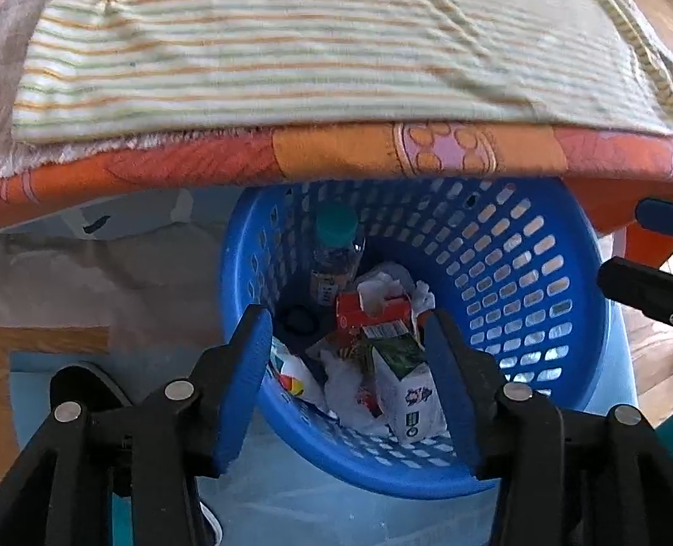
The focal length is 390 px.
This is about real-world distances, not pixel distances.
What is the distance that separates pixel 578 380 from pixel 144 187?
268mm

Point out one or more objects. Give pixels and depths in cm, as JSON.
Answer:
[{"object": "blue basket", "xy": [534, 261], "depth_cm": 29.3}, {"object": "bottle", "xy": [336, 255], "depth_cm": 32.0}]

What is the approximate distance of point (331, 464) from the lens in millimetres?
173

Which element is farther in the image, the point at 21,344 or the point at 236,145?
the point at 21,344

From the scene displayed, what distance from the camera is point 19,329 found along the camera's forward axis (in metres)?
0.391

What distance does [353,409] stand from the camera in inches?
13.42

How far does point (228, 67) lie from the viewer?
0.160 meters

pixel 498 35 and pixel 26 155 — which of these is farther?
pixel 498 35

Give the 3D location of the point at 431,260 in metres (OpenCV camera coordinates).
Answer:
(0.105, -0.013, 0.425)

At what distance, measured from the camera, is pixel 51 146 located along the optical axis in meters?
0.139

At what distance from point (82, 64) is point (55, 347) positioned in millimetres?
394

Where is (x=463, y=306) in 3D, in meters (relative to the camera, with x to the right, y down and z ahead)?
(0.138, 0.039, 0.412)

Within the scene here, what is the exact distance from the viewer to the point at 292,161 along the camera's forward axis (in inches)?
6.25

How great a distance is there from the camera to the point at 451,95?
178 millimetres

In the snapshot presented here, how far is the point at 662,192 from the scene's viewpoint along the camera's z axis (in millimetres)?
246

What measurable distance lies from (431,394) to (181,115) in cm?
24.4

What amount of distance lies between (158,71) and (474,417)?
0.609ft

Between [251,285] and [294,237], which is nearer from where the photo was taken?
[251,285]
